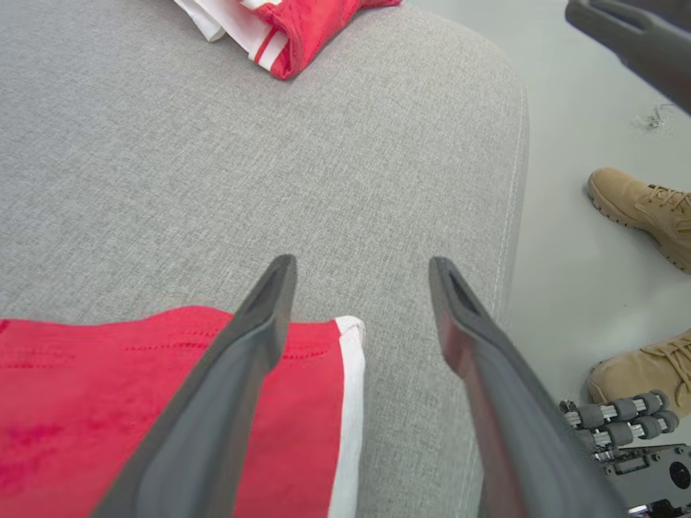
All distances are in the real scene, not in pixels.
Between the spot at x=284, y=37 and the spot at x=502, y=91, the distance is 19.8 cm.
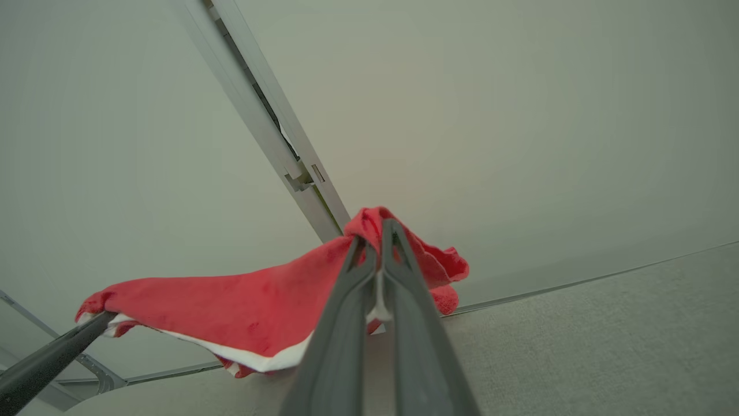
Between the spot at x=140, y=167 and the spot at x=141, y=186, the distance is 4.5 cm.
